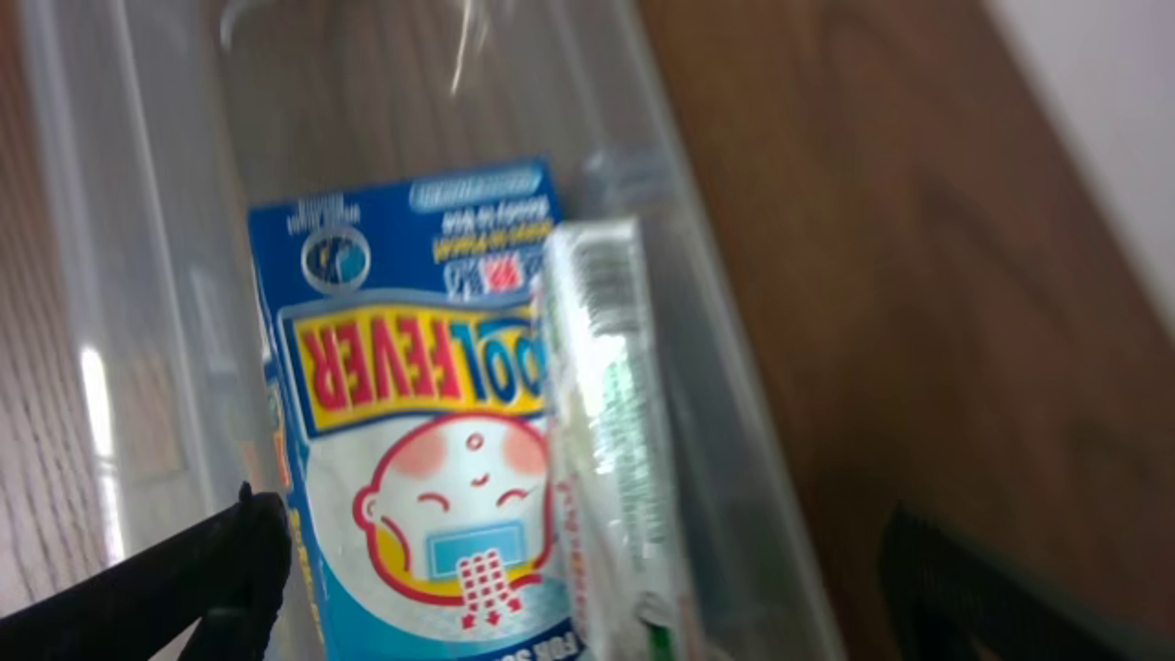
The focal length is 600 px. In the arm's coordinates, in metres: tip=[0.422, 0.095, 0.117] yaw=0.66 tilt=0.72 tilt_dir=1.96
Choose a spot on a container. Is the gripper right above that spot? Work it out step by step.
Container: at (226, 107)
Spot straight below the gripper: (514, 517)
Gap right in the picture ≈ -0.110 m
Gap up in the picture ≈ 0.146 m
Picture right, in the arm's axes = (cos(yaw), sin(yaw)) = (cos(0.66), sin(0.66)) = (0.790, 0.613)
Picture up, in the arm's axes = (-sin(yaw), cos(yaw)) = (-0.613, 0.790)
Move = gap right × picture right + gap up × picture up = -0.110 × (0.790, 0.613) + 0.146 × (-0.613, 0.790) = (-0.176, 0.048) m
New position = tip + move = (0.422, 0.095) + (-0.176, 0.048) = (0.246, 0.143) m
Distance to move = √((-0.176)² + 0.048²) = 0.182 m
Lined up (within 0.02 m)? 0.182 ≥ 0.02, so no
